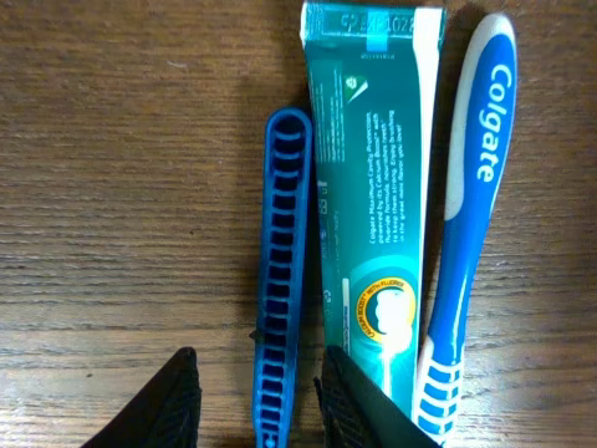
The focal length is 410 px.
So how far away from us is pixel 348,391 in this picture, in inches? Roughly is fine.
Maybe 3 in.
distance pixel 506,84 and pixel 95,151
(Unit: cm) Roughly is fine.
It comes to 10 cm.
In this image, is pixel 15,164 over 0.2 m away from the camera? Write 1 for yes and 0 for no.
0
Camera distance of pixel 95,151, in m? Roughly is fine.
Roughly 0.10 m from the viewpoint.
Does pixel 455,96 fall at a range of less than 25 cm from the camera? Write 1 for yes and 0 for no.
1
